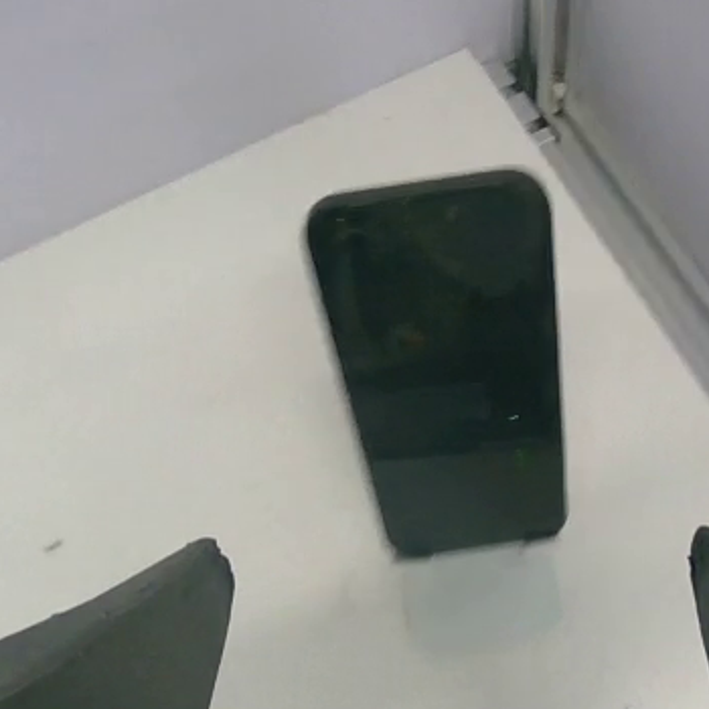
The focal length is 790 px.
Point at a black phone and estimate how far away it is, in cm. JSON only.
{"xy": [436, 270], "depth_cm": 23.2}
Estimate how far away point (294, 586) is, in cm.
35.8
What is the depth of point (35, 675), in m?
0.085
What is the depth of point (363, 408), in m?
0.267
